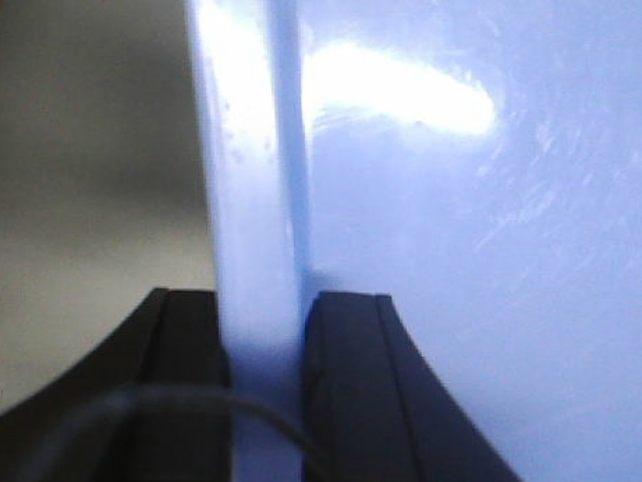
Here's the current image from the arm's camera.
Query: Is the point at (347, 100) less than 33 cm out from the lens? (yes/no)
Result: yes
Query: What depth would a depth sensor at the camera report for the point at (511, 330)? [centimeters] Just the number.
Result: 16
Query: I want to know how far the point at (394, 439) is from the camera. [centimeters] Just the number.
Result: 8
